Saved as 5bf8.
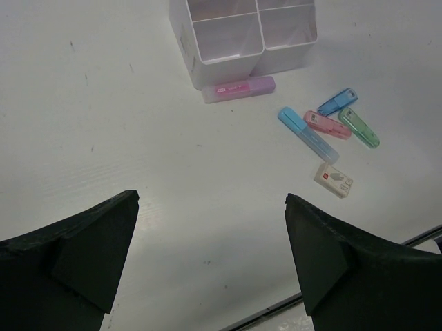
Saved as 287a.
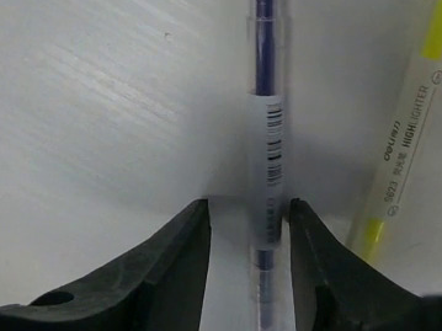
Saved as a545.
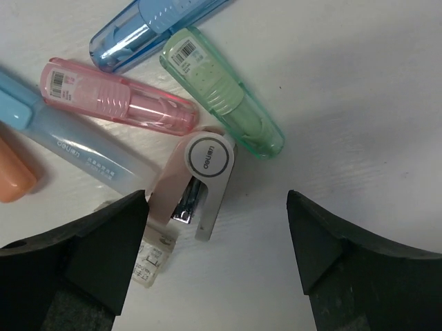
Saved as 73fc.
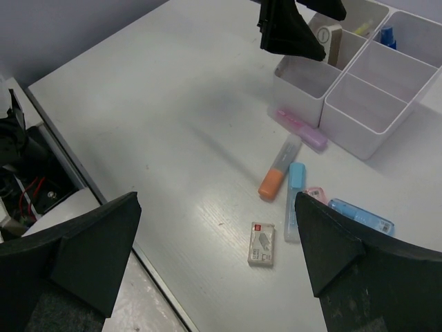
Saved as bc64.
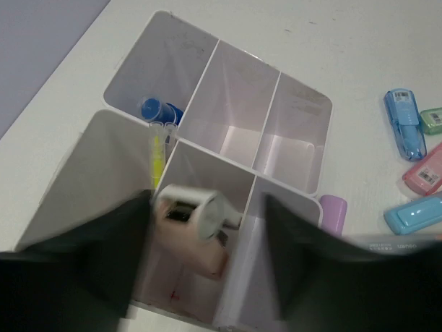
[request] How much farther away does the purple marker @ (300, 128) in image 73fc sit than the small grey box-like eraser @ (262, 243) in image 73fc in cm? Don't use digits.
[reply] Eight centimetres.
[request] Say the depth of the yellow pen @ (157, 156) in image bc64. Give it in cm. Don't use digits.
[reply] Seventeen centimetres.
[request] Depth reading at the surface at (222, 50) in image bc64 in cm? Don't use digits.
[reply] Twenty-three centimetres.
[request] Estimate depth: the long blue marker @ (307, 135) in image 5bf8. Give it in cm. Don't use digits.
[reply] Forty-two centimetres.
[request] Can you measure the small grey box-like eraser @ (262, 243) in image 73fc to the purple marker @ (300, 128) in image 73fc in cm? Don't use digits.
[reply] Nineteen centimetres.
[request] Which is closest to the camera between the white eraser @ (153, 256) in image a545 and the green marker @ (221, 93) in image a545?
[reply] The green marker.
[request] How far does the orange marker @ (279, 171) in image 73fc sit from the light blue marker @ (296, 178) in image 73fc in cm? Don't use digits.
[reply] Three centimetres.
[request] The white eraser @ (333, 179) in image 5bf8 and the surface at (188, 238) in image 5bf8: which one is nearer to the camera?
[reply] The surface at (188, 238) in image 5bf8.
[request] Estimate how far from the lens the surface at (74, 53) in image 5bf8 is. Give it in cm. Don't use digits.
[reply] Thirty-eight centimetres.
